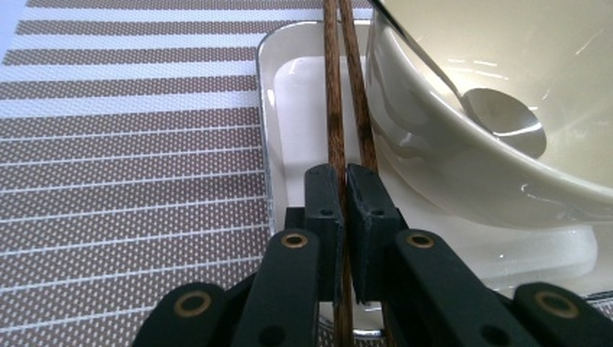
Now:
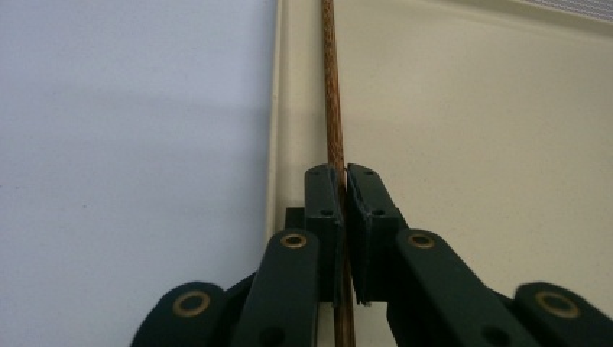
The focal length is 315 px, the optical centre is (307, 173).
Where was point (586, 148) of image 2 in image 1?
out of view
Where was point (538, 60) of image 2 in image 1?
out of view
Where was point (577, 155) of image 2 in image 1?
out of view
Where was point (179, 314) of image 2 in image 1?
on the gripper
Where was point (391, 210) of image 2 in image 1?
on the gripper
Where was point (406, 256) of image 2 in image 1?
on the gripper
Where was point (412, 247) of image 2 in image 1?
on the gripper
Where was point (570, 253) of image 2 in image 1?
out of view
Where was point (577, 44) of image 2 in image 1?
out of view
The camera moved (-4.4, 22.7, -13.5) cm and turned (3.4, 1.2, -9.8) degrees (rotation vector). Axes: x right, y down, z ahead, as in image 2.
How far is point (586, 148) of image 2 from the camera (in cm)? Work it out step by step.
In image 1: out of view, so can't triangulate
Estimated depth ≈ 17.4 cm
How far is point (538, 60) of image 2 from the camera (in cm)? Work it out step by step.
In image 1: out of view, so can't triangulate
Estimated depth ≈ 21.5 cm
